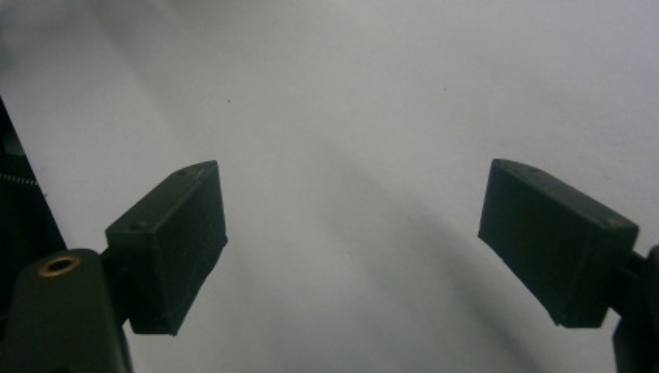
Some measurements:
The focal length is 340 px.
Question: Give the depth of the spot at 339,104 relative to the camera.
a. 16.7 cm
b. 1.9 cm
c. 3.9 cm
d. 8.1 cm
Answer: a.

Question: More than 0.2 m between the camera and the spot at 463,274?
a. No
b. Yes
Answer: a.

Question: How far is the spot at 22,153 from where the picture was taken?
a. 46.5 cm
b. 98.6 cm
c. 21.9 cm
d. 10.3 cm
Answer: c.

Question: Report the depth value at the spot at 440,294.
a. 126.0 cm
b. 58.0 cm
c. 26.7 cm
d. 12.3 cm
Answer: d.

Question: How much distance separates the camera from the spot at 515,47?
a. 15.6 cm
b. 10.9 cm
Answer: a.

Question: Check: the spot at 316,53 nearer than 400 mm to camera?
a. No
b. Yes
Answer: b.

